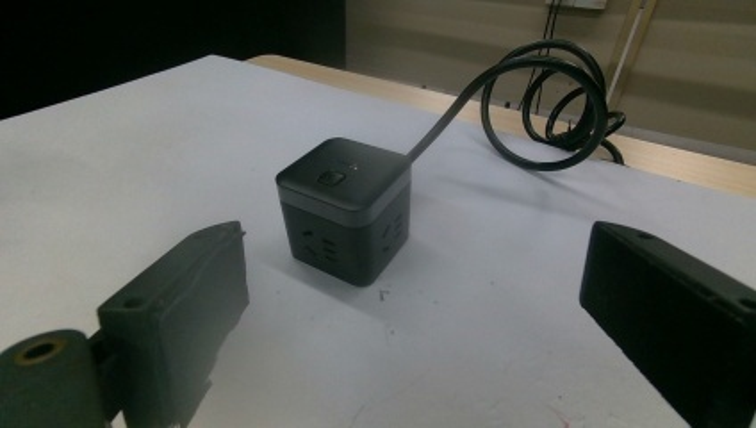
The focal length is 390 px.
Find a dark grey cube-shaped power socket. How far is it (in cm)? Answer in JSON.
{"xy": [345, 184], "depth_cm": 20.1}
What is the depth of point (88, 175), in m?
0.320
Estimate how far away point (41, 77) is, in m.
0.580
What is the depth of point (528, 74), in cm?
130.8
